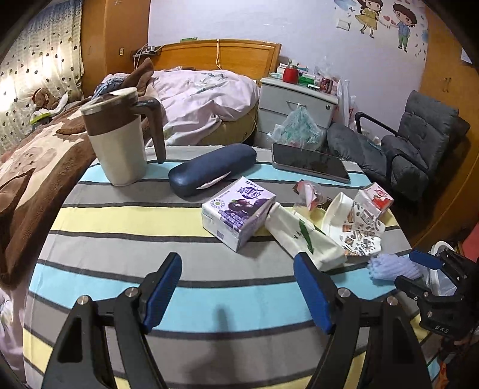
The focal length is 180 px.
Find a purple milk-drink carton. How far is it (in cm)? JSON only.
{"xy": [236, 211], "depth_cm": 17.9}
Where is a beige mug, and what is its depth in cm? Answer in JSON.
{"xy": [112, 115], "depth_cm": 16.4}
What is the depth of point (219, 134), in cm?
70.5
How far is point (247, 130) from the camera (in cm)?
87.9
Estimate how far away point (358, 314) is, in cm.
5.4
